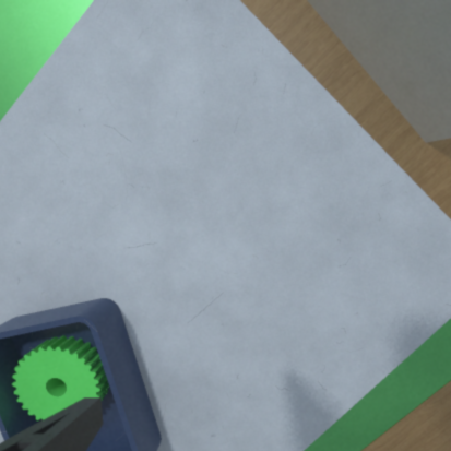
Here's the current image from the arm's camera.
<question>Moving forward 7 centimeters along where it's aimed, does the hand stay short of the tray seen at 121,371?
Options: Yes | No</question>
<answer>Yes</answer>
<question>Say whether I should move up or down, in my camera's view, to point at point 312,420.
Options: down | up</question>
<answer>down</answer>
<question>Report the depth value at the gear seen at 64,366.
Options: 27.3 centimeters | 47.0 centimeters</question>
<answer>27.3 centimeters</answer>
<question>Determine the axial distance between the fingertips and point 312,420.
Options: 17.1 centimeters | 4.0 centimeters | 8.2 centimeters | 35.6 centimeters</question>
<answer>17.1 centimeters</answer>
